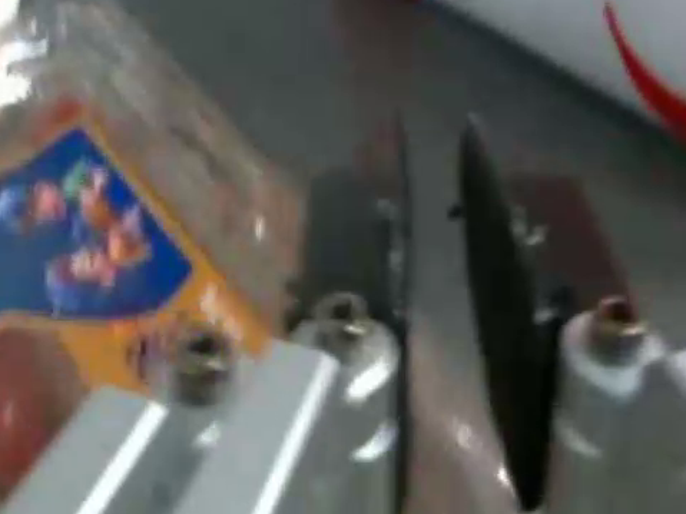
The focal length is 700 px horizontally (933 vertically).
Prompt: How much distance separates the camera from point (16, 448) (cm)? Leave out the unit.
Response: 16.2

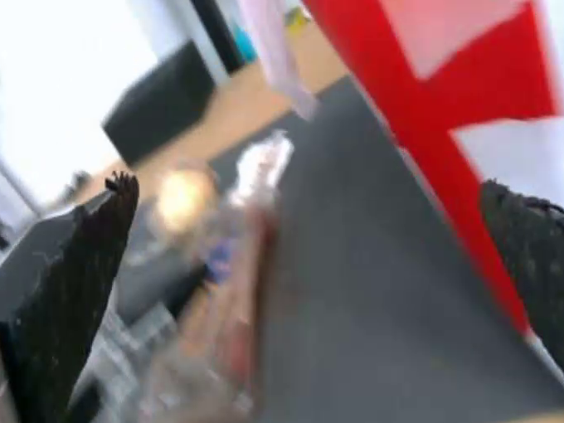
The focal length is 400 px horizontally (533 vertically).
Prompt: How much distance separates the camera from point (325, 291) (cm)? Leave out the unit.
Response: 34.4

